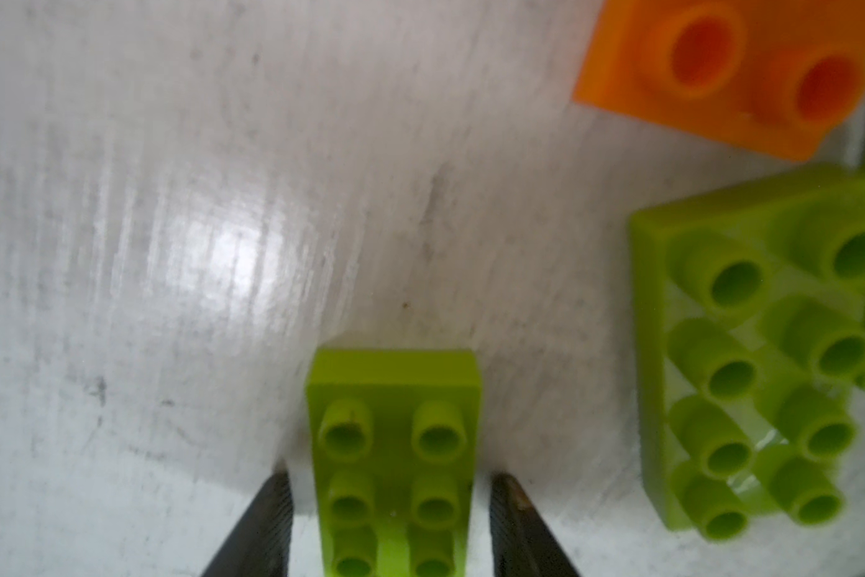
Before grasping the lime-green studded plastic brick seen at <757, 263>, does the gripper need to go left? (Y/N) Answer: N
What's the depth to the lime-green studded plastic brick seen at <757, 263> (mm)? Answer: 62mm
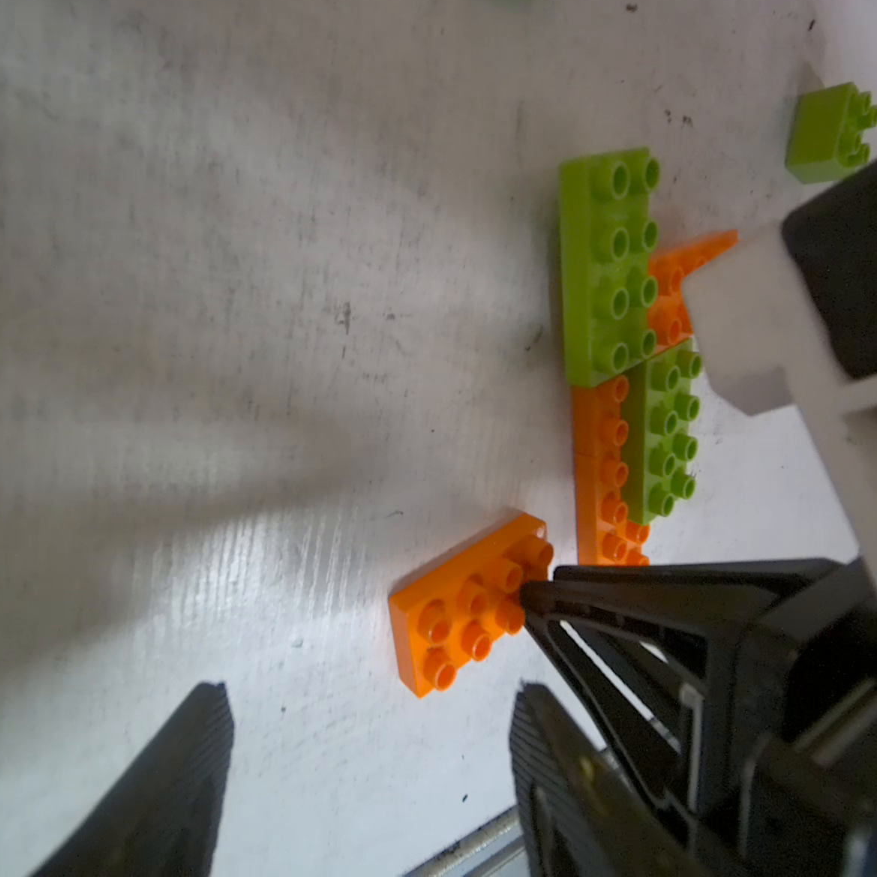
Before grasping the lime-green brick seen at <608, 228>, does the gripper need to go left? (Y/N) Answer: N
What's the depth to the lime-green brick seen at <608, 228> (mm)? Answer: 145mm
